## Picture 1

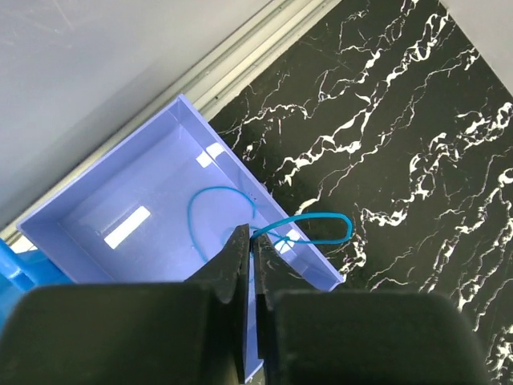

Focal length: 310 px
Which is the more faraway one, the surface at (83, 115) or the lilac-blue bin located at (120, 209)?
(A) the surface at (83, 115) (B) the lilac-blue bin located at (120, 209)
(B) the lilac-blue bin located at (120, 209)

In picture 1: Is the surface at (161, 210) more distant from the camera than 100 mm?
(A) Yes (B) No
(A) Yes

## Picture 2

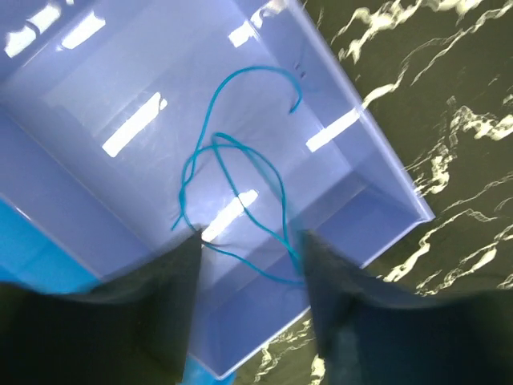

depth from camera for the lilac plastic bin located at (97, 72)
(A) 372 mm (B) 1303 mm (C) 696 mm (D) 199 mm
(D) 199 mm

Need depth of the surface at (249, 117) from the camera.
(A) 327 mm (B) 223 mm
(B) 223 mm

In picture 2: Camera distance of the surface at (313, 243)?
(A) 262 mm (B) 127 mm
(B) 127 mm

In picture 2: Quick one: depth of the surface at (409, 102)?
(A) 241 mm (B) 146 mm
(A) 241 mm

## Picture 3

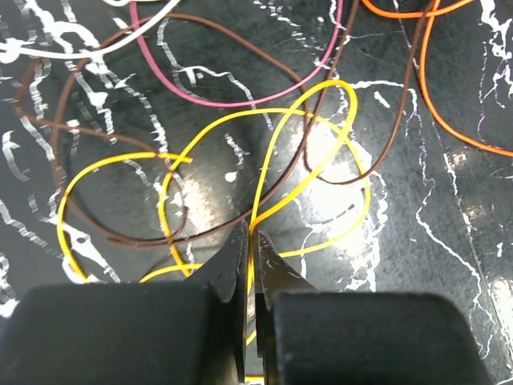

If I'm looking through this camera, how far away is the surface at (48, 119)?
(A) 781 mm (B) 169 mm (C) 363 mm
(B) 169 mm

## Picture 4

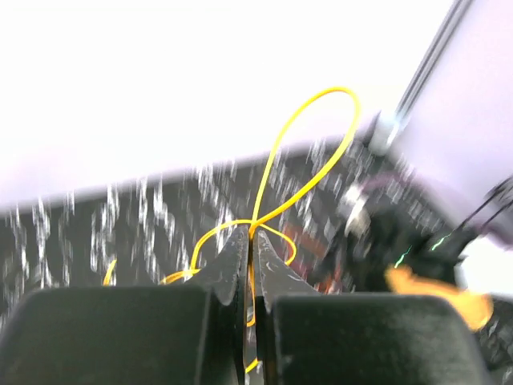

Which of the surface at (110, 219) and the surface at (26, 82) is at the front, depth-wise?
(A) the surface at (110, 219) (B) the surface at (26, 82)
(B) the surface at (26, 82)

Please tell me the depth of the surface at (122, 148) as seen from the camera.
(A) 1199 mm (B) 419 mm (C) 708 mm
(C) 708 mm

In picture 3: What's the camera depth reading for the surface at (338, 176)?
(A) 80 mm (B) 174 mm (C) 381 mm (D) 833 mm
(B) 174 mm

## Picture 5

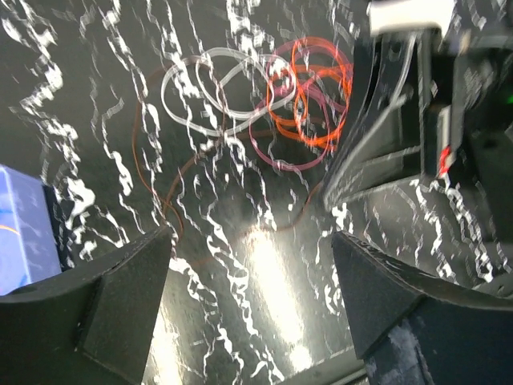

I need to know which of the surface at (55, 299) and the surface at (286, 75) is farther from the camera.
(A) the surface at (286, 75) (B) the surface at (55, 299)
(A) the surface at (286, 75)

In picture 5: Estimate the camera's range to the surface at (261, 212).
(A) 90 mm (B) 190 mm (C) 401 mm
(C) 401 mm

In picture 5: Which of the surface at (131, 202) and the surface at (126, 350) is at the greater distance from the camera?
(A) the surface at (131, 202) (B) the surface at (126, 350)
(A) the surface at (131, 202)

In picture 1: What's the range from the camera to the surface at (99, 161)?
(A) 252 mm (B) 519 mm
(A) 252 mm

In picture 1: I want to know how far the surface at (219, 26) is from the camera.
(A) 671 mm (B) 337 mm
(B) 337 mm

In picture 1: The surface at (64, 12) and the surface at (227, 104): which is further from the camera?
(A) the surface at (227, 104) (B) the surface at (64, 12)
(A) the surface at (227, 104)

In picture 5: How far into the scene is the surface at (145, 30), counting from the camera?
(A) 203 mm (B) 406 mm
(B) 406 mm

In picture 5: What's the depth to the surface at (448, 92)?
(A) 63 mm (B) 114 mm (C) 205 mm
(C) 205 mm

